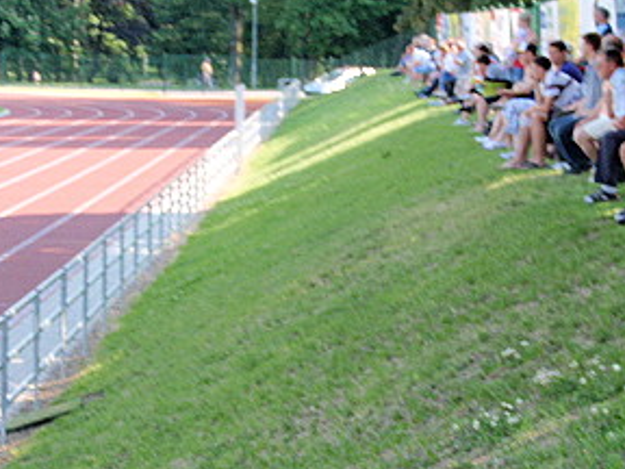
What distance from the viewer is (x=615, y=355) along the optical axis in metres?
8.82

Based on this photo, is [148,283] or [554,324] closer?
[554,324]

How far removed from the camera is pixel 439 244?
47.4ft

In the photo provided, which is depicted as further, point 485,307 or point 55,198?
point 55,198

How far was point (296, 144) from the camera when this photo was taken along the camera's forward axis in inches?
1529

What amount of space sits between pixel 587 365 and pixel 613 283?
5.64 ft

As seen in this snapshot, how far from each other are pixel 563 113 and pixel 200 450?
7.32m

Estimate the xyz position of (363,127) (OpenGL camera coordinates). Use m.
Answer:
(1.04, 2.19, -34.57)

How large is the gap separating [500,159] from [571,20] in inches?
141

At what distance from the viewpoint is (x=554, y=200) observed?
46.5 feet

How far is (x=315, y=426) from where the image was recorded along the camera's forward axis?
10031mm

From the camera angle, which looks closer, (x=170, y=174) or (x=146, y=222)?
(x=146, y=222)

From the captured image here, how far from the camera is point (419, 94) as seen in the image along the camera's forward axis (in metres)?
38.6

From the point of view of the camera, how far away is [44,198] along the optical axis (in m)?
34.2

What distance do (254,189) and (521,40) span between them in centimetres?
623

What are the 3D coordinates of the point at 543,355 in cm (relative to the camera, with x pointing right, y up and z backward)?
(128, -67, -941)

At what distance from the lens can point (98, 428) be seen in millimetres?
12648

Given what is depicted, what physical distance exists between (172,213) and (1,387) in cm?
1091

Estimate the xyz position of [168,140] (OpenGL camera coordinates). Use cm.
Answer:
(-439, 288, -5209)

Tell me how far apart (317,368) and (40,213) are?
20.6 metres

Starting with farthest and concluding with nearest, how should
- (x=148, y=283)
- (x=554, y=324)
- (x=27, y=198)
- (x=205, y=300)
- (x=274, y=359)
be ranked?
(x=27, y=198) > (x=148, y=283) > (x=205, y=300) > (x=274, y=359) > (x=554, y=324)

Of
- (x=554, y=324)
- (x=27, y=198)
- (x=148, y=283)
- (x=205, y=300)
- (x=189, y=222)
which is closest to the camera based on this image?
(x=554, y=324)

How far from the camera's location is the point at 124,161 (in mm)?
43492
